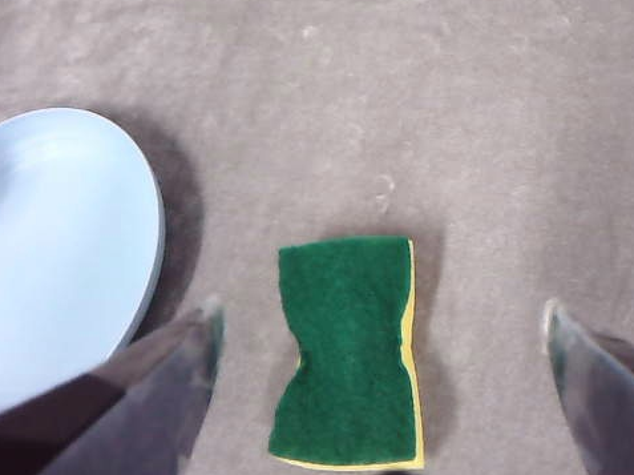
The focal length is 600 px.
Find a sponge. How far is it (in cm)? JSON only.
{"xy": [347, 413], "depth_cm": 25.6}
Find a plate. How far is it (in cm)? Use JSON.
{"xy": [59, 217], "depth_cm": 37.6}
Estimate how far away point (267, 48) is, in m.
0.386
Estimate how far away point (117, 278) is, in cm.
34.6
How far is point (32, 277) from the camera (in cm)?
36.5
